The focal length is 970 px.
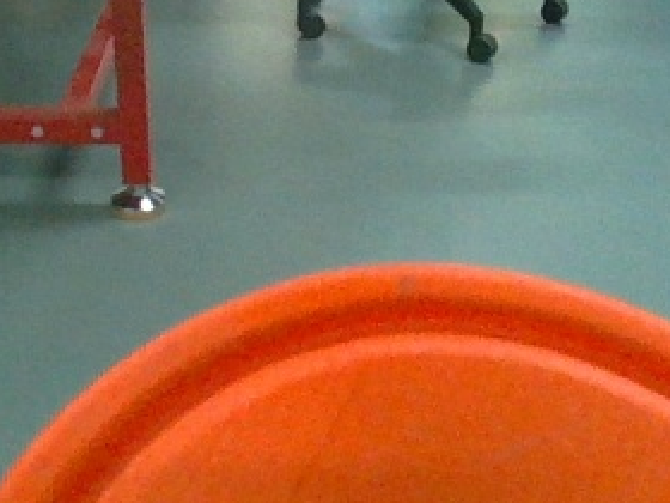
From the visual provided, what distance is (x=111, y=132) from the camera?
1.287 meters

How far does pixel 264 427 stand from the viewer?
0.085 metres

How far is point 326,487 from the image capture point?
0.276 ft

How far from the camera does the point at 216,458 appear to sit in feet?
0.276

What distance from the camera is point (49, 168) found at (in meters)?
1.463

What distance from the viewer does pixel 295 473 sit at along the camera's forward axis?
0.277ft

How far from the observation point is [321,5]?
2.291 metres

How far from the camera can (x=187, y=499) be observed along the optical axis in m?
0.083

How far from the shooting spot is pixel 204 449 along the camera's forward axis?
0.277 ft
